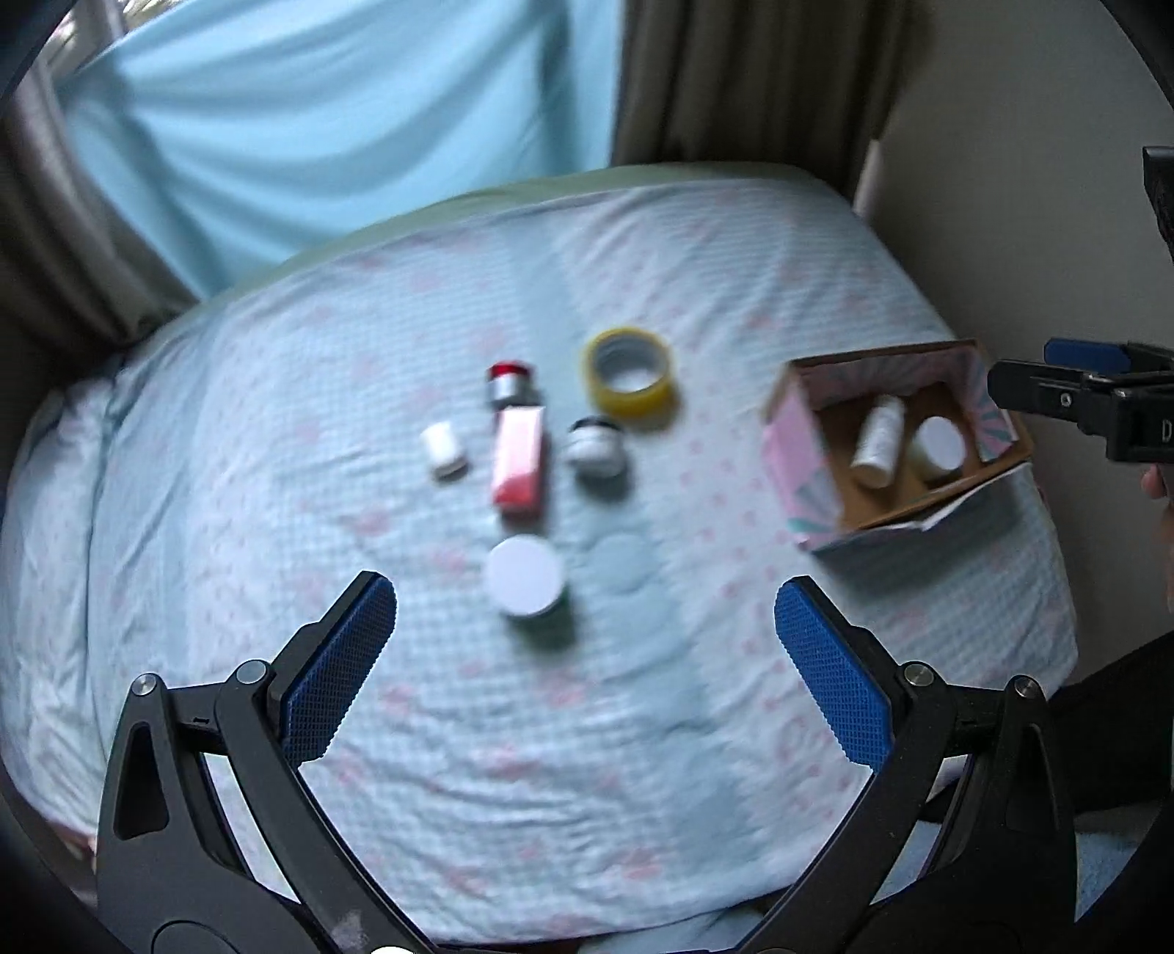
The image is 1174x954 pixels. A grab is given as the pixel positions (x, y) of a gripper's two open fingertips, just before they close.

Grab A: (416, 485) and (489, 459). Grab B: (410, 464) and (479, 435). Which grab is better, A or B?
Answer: B

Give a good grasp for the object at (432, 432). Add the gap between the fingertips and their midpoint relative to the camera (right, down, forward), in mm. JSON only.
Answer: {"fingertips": [[420, 462], [470, 437]], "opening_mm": 61, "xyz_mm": [-154, -2, 476]}

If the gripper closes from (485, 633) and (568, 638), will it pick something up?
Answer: No

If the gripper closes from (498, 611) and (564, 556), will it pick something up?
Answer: Yes

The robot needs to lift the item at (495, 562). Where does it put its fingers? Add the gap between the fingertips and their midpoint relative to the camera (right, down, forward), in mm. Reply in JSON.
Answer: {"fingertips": [[495, 613], [564, 550]], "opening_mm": 88, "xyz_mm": [-52, 118, 397]}

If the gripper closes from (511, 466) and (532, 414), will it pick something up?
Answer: No

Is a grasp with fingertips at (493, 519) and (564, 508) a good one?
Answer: No

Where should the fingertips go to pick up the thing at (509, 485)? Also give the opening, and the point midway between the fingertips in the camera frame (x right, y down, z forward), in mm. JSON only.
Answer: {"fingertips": [[492, 443], [552, 435]], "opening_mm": 63, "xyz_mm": [-67, -13, 467]}

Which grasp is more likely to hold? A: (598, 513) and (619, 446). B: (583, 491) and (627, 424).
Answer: B

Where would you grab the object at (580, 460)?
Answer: [[559, 451], [633, 454]]

